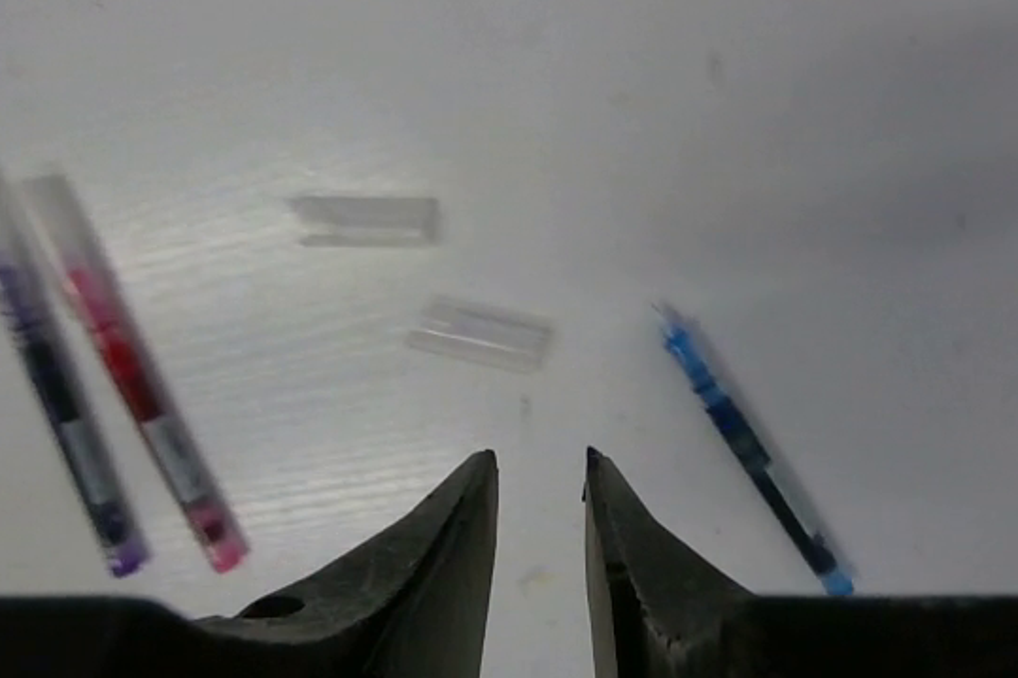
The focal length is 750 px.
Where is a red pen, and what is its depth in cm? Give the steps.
Pixel: (51, 204)
Endpoints: (38, 178), (229, 570)
Size in pixels = sqrt((229 - 38)^2 + (570 - 178)^2) = 436 px
Real size ≈ 14.4 cm
Distance from the camera = focal length * real size / size in pixels = 750 * 14.4 / 436 = 24.8 cm
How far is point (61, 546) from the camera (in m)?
0.267
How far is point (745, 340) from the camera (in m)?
0.239
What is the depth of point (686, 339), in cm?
23.7
